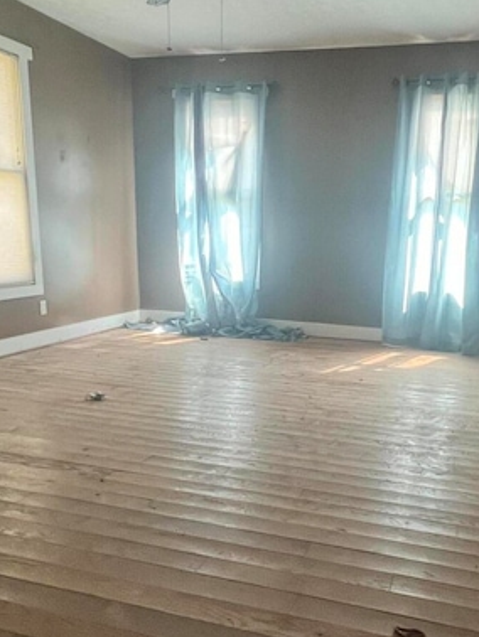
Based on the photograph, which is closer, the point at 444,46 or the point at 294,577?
the point at 294,577

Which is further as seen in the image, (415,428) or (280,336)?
(280,336)

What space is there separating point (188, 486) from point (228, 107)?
4.16 metres

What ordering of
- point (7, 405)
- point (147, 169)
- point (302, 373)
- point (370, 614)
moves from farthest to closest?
1. point (147, 169)
2. point (302, 373)
3. point (7, 405)
4. point (370, 614)

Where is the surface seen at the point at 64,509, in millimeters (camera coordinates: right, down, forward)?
(-639, 738, 2076)

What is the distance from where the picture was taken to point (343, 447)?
262cm

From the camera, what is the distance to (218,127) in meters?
5.47

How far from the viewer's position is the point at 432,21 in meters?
4.29

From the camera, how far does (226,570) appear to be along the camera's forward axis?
5.44ft

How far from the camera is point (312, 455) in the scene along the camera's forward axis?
252 cm

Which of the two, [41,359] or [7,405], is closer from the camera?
[7,405]

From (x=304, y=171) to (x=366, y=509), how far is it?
154 inches

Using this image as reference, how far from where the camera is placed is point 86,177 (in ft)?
17.8

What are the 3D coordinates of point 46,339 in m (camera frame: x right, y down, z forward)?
(-1.65, 0.24, 5.03)

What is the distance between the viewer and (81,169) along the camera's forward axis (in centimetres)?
537

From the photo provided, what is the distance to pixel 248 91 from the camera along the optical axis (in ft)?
17.5

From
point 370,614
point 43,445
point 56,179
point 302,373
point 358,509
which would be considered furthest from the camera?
point 56,179

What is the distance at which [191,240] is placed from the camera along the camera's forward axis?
5616 mm

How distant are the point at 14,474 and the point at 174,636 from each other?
4.22 feet

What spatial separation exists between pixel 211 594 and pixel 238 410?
1.70 m

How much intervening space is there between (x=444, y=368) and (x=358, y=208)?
1799 mm

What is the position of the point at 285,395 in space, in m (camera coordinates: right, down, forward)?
(0.33, 0.53, 3.51)

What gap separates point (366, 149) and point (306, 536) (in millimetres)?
4069
